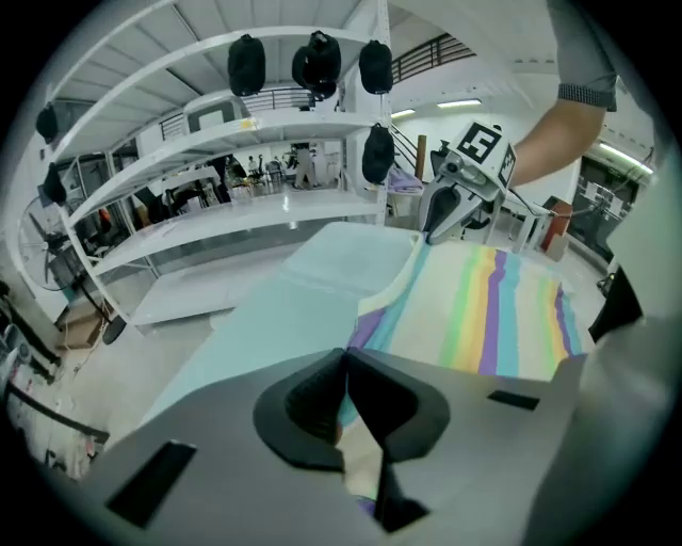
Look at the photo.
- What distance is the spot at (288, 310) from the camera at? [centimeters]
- The spot at (288, 310) lies at roughly 18.6 centimeters from the camera.
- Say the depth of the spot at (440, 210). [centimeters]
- From the viewpoint of this photo, the spot at (440, 210) is 25.0 centimeters away.
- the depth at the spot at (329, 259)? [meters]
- The spot at (329, 259) sits 0.278 meters from the camera.
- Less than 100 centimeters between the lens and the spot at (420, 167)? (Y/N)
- N
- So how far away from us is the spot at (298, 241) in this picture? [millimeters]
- The spot at (298, 241) sits 1457 millimeters from the camera.
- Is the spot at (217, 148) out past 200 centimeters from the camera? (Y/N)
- N
